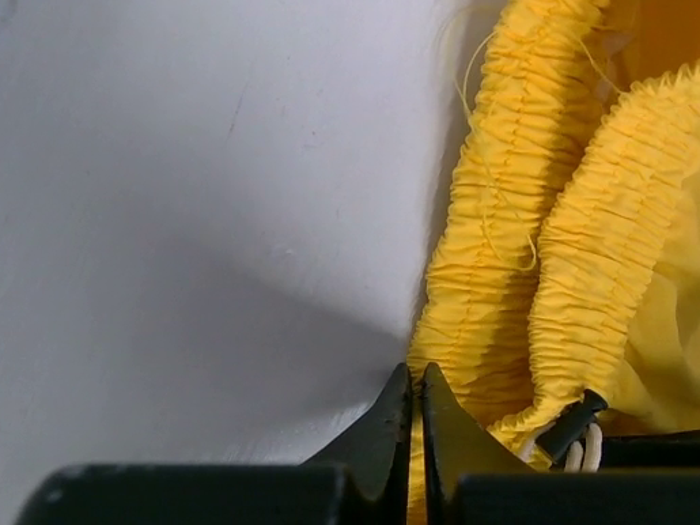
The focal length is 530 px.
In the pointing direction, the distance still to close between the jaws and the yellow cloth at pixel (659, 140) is 5.0 centimetres.
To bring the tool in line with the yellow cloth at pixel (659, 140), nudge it right.
